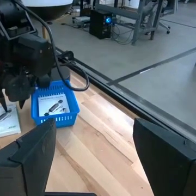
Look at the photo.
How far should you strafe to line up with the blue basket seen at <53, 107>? About 3.4 inches to the left, I think.
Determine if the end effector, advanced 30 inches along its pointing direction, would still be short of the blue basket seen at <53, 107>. nope
